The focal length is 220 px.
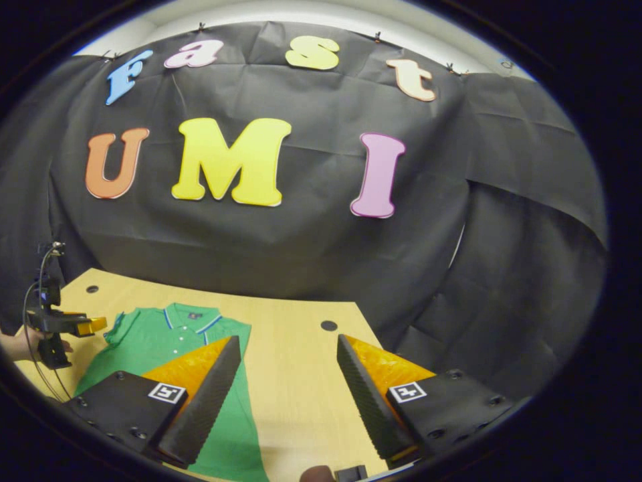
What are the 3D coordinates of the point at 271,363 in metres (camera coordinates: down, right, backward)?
(0.333, -0.106, -0.429)

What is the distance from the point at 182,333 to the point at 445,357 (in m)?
0.970

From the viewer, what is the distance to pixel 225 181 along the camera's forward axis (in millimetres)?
579

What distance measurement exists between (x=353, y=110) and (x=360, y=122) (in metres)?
0.057

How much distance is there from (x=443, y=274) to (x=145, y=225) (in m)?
1.158

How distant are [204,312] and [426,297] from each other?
2.824ft

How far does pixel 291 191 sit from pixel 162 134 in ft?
1.651

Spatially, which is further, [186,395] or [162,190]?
[162,190]

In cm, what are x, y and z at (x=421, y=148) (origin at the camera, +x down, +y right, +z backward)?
(-37.4, 37.8, -64.8)

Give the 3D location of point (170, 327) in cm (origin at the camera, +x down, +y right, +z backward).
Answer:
(27.2, -40.5, -43.8)

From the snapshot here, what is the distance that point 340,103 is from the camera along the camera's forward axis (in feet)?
1.925

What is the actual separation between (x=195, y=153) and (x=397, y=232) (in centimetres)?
72.8

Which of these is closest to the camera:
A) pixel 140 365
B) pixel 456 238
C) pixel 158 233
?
pixel 140 365

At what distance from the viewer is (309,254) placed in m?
0.697

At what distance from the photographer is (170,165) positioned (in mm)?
518

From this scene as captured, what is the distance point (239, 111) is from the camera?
1.727 feet

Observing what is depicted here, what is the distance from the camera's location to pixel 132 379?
0.149 ft

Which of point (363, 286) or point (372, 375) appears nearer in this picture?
point (372, 375)

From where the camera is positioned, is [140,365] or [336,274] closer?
[140,365]

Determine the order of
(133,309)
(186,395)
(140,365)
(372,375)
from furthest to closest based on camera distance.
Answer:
(133,309) > (140,365) > (372,375) > (186,395)

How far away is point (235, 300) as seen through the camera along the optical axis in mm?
658

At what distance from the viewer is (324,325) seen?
62.1 cm

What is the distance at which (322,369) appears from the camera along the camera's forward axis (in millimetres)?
436
